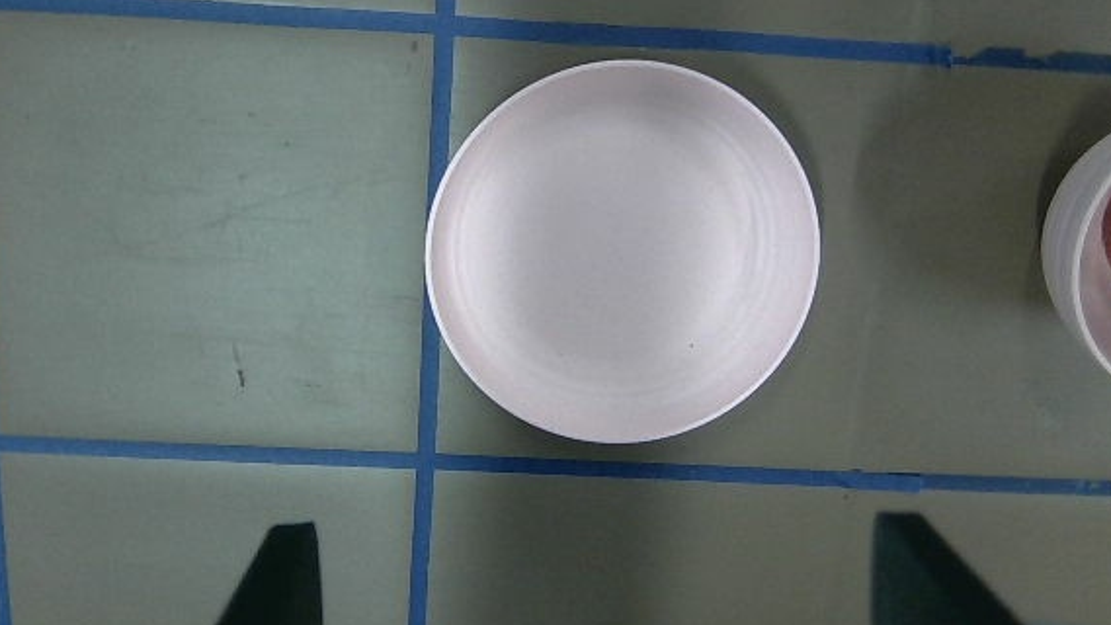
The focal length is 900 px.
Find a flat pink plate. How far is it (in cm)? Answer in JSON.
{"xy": [621, 247], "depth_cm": 47.6}
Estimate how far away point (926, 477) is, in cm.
51.4
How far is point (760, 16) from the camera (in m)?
0.455
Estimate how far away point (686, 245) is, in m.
0.477
